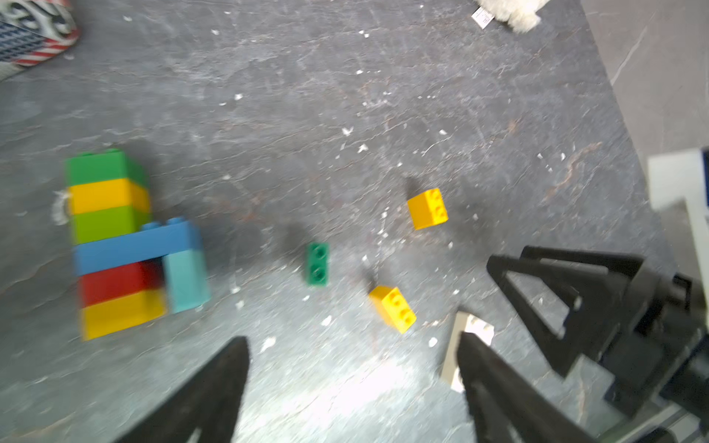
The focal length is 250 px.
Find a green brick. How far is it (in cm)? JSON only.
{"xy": [89, 168], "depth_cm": 17.1}
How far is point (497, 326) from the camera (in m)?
0.275
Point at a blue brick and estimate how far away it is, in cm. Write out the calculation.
Location: (185, 270)
Endpoints: (181, 252), (191, 308)
Span in the image = sqrt((191 - 181)^2 + (308 - 252)^2) = 57 px
Actual span: about 3.8 cm
Distance = focal length * actual span / span in the image = 250 * 3.8 / 57 = 16.7 cm
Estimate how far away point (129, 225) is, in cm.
17.1
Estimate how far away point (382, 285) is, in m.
0.247
